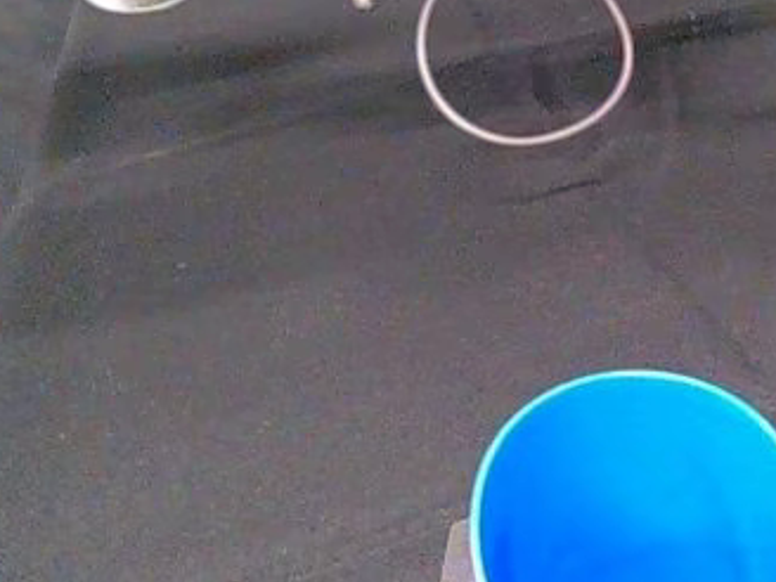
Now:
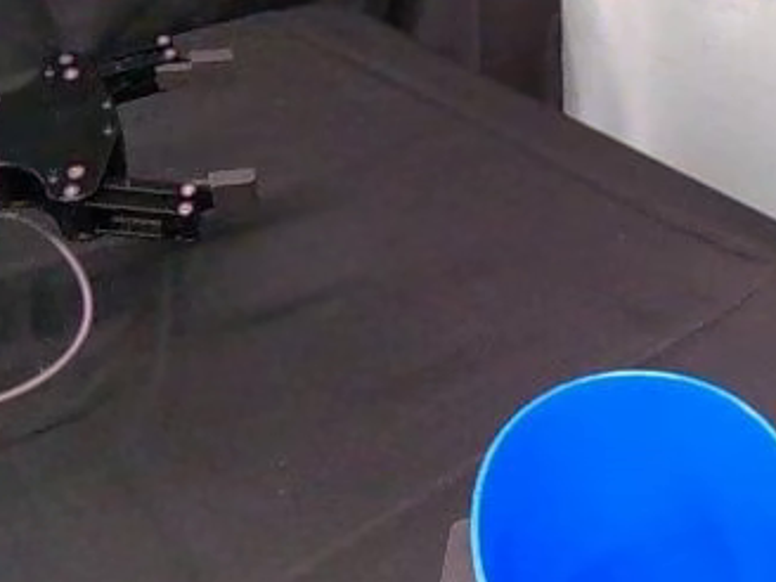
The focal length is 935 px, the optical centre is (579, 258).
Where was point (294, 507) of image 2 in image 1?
out of view
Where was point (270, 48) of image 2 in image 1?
out of view
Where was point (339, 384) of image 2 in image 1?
out of view
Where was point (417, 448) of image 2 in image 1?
out of view
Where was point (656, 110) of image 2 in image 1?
out of view
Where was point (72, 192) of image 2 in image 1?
out of view
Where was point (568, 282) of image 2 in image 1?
out of view
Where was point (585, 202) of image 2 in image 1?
out of view
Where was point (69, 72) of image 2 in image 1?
out of view
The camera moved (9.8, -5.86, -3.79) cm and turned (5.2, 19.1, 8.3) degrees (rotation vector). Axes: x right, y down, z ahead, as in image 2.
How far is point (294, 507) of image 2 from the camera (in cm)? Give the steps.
In image 1: out of view, so can't triangulate
Depth ~ 36.5 cm
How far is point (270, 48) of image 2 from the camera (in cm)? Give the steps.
In image 1: out of view, so can't triangulate
Depth ~ 77.3 cm
